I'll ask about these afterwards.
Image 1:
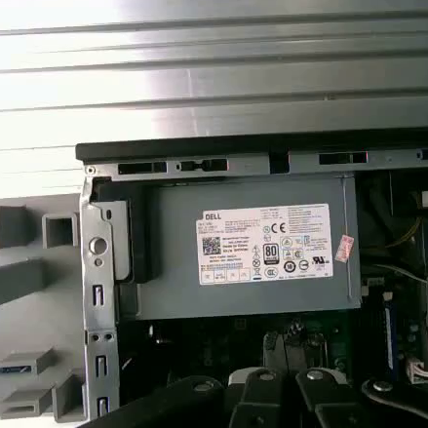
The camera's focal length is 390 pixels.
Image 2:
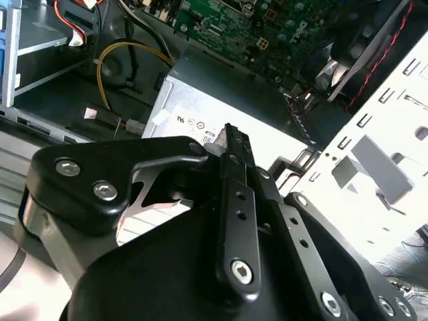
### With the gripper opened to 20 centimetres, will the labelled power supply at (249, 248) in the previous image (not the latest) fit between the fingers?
yep

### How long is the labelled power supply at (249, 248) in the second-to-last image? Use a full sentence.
Physically, the labelled power supply at (249, 248) in the second-to-last image is about 11 centimetres in length.

